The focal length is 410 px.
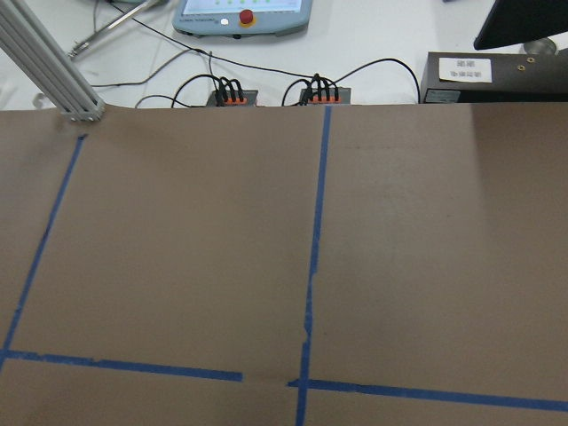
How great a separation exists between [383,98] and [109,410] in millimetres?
569

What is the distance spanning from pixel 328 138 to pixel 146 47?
431 millimetres

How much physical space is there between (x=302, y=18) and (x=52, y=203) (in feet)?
1.68

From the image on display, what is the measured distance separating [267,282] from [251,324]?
51 millimetres

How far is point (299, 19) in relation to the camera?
28.83 inches

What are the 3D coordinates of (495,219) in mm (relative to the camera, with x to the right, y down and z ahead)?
(257, 10, 502)

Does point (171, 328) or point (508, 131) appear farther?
point (508, 131)

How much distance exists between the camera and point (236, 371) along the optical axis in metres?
0.46

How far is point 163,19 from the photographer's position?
0.79 meters

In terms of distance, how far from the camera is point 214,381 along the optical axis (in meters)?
0.46

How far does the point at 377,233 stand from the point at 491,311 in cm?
15.3

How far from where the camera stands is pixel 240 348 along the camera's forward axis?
0.47 metres

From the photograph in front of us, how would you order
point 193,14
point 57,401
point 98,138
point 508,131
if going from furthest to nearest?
point 193,14, point 98,138, point 508,131, point 57,401

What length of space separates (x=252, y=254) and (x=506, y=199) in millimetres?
322

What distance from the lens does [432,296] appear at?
47.4 cm

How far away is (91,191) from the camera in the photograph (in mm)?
548

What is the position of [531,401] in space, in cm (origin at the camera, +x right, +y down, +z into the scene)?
(25.9, 20.0, 42.9)

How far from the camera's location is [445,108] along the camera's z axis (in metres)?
0.56

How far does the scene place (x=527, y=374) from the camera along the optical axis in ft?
1.44

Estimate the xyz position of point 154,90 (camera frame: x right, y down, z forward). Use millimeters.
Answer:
(-228, -212, 720)

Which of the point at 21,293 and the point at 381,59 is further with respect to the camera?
the point at 381,59

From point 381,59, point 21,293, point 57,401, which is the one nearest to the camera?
point 57,401

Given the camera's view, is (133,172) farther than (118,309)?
Yes
